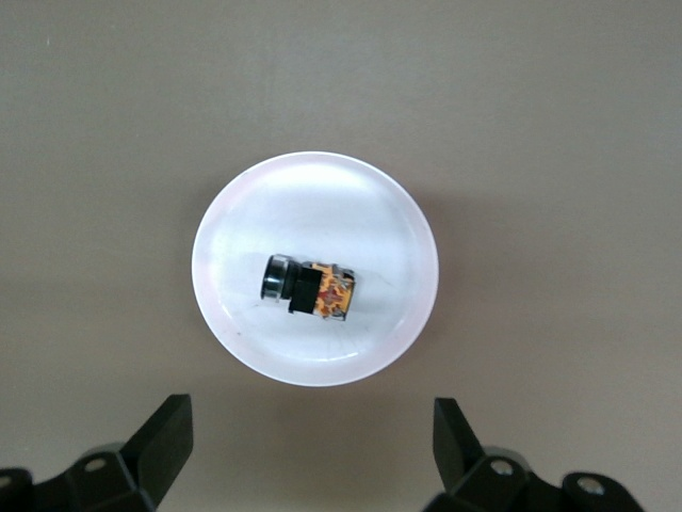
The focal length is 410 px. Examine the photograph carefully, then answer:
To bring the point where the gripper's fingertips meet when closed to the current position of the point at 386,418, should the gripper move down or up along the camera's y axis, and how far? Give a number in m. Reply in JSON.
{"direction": "down", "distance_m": 0.082}

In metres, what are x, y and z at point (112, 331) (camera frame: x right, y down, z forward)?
(-0.194, 0.062, 0.344)

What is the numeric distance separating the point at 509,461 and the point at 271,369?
0.834 feet

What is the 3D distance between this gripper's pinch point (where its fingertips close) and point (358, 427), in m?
0.222

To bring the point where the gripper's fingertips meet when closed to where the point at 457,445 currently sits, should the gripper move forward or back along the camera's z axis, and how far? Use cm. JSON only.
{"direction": "back", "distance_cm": 4.6}

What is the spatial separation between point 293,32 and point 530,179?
8.02 inches

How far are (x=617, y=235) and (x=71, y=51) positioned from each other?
43.0cm

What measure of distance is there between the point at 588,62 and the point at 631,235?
135 millimetres

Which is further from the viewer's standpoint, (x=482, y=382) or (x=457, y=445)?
(x=482, y=382)

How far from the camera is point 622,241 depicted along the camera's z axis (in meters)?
0.323

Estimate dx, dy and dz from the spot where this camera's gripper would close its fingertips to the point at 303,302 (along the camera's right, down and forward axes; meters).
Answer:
(-0.019, -0.027, 0.139)

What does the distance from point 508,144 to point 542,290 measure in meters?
0.121

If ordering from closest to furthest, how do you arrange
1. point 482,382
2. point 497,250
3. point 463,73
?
point 463,73 < point 497,250 < point 482,382

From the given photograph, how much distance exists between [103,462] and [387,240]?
0.243 metres

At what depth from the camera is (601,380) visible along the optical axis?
352 mm

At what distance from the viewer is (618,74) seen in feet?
0.960

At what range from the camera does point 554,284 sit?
1.088 feet

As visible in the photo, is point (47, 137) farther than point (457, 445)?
Yes

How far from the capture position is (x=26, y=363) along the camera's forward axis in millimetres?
352

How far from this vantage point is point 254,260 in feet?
1.065

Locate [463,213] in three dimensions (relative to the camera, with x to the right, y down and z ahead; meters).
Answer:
(0.092, -0.034, 0.318)

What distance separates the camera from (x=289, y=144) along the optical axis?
30.6 centimetres

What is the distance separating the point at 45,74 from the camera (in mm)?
294

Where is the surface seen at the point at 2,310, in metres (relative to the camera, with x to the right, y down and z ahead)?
(-0.283, 0.044, 0.340)

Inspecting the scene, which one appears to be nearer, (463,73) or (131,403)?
(463,73)

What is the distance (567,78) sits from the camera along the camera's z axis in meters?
0.293

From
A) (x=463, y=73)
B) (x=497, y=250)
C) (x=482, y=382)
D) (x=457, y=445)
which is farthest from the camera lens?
(x=482, y=382)
